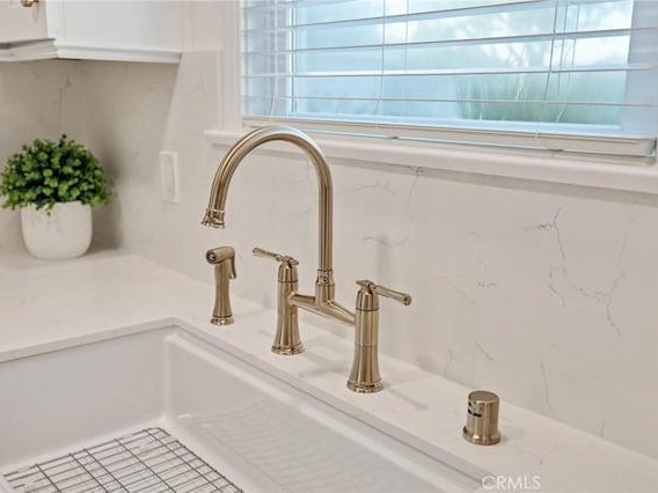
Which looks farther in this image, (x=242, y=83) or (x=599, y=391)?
(x=242, y=83)

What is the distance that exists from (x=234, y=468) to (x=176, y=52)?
0.90 m

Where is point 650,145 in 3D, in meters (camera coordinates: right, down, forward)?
(0.39, -0.12, 0.87)

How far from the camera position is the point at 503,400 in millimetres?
1069

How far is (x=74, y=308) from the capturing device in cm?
147

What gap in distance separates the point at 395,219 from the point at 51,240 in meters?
1.04

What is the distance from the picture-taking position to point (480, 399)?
930mm

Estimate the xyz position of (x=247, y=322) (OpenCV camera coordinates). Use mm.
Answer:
(-157, 146, 1392)

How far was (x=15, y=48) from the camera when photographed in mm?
1625

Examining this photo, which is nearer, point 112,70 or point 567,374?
point 567,374

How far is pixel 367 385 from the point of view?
42.8 inches

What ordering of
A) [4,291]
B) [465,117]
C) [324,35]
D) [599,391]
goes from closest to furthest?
[599,391] → [465,117] → [324,35] → [4,291]

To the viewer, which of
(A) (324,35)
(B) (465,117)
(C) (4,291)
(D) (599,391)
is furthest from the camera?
(C) (4,291)

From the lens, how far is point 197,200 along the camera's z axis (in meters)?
1.64

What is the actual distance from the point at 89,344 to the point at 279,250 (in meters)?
0.40

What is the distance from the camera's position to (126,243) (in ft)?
6.43

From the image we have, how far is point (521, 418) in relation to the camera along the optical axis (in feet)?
3.33

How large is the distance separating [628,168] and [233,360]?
0.73 metres

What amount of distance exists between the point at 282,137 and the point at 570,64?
1.35ft

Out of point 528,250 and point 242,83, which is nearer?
point 528,250

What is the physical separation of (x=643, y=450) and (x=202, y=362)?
2.48 feet

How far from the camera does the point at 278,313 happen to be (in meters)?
1.24

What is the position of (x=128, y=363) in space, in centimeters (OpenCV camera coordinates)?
(-39, 23, 139)
